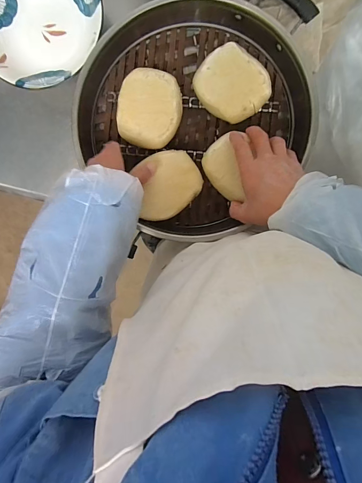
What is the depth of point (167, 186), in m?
0.443
